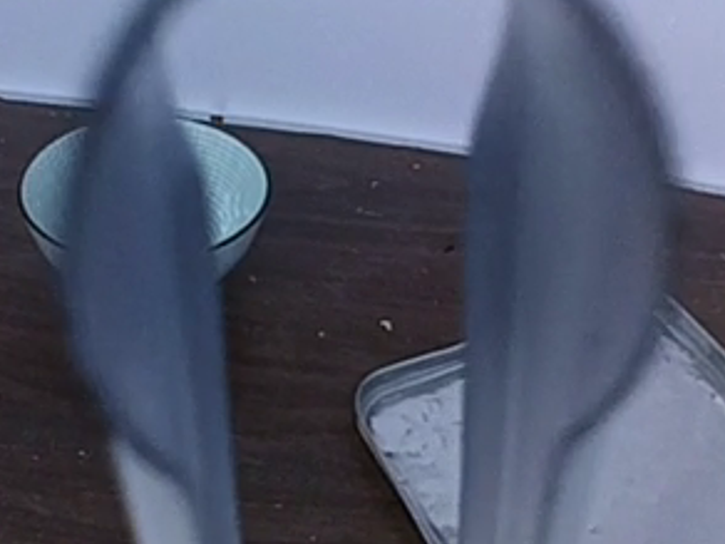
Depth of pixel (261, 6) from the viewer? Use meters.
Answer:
0.495 m or so.
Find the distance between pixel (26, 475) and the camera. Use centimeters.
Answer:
Roughly 30.6 cm from the viewpoint.
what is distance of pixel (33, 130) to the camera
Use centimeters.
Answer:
Its depth is about 48.8 cm.
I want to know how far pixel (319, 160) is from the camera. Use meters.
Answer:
Around 0.502 m.
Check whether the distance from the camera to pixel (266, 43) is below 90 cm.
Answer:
Yes
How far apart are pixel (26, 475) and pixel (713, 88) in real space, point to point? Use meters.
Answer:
My estimate is 0.468 m.
